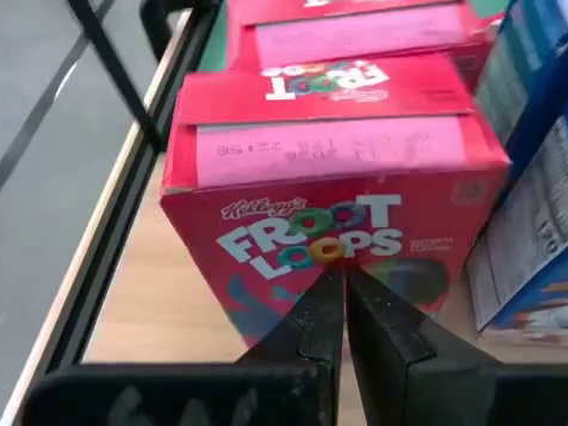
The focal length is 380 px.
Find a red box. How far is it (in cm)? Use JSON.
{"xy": [469, 36], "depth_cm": 9.9}
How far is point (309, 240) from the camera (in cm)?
9.3
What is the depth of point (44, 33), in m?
1.92
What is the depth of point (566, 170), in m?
0.11
